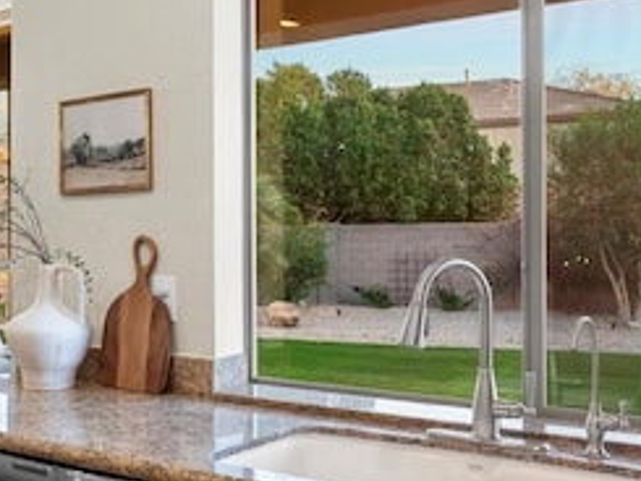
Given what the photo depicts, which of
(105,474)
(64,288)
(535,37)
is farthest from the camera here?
(64,288)

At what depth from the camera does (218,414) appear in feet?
7.35

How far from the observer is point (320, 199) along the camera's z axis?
8.43 ft

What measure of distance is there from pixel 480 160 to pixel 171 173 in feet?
2.62

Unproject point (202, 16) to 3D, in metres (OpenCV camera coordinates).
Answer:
(-0.31, -0.59, 2.43)

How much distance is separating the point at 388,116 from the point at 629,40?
60 centimetres

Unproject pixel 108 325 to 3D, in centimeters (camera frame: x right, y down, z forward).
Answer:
(-59, 24, 255)

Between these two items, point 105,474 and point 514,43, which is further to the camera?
point 514,43

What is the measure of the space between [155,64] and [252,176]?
1.34 ft

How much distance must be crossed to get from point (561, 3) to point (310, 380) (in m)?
1.12

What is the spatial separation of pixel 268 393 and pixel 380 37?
3.17ft

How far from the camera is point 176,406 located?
232cm

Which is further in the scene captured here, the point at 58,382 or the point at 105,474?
the point at 58,382

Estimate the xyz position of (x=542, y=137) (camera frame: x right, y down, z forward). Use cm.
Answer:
(49, -24, 222)

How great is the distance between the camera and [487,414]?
6.61ft

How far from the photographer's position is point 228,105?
249cm

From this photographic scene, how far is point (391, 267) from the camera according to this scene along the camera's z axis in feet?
8.18

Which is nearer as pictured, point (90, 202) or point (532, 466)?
point (532, 466)

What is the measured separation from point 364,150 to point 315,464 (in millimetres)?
855

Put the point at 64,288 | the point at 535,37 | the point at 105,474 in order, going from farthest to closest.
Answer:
the point at 64,288, the point at 535,37, the point at 105,474

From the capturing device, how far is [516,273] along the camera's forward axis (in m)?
2.27

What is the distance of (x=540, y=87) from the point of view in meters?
2.22

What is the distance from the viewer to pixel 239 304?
254 centimetres
